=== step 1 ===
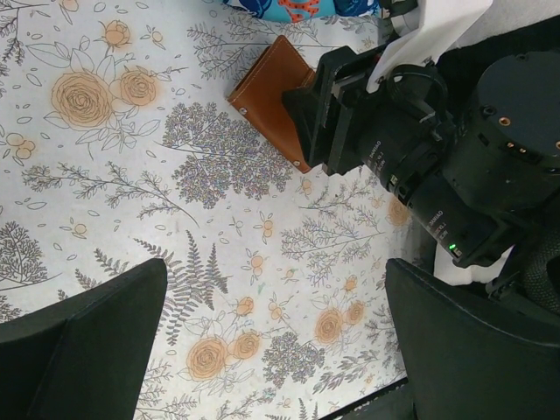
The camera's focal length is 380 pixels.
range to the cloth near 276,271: 14.8 in
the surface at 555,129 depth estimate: 5.6 in
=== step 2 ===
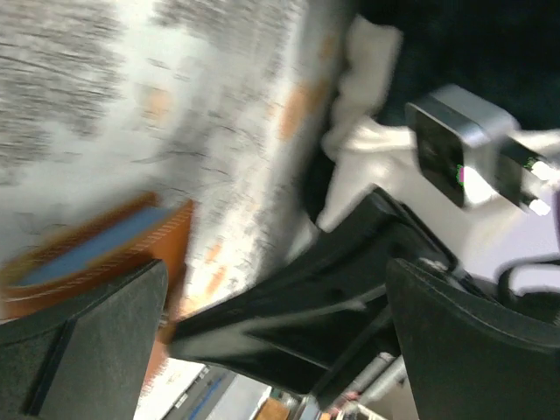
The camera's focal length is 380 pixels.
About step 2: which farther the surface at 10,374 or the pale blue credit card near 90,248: The pale blue credit card near 90,248
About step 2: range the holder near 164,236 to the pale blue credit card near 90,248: 1.0 in
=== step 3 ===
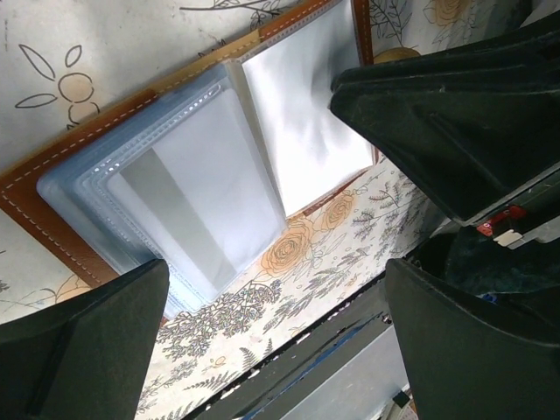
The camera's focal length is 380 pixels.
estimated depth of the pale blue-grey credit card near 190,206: 5.7 in
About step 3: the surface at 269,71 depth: 5.9 in
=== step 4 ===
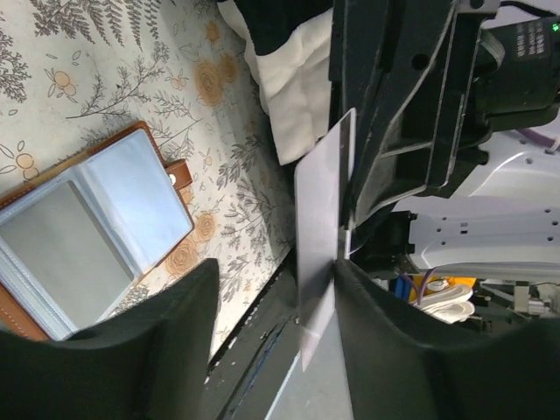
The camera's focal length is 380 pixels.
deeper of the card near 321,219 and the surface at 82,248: The surface at 82,248
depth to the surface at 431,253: 18.2 in
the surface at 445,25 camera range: 6.4 in
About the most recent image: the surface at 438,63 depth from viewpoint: 7.0 in
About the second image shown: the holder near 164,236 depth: 5.8 in
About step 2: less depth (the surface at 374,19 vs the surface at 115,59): The surface at 115,59
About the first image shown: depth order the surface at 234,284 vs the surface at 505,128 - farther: The surface at 234,284
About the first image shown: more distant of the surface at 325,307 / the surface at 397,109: The surface at 325,307
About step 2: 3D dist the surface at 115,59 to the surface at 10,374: 3.8 in
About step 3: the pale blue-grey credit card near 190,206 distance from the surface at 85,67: 2.3 in
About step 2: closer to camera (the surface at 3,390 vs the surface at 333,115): The surface at 3,390
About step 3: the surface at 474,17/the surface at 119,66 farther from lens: The surface at 474,17
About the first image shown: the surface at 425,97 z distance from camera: 9.8 in
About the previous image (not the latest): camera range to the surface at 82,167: 4.4 in
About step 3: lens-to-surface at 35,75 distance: 4.1 in
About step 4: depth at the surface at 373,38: 6.8 in
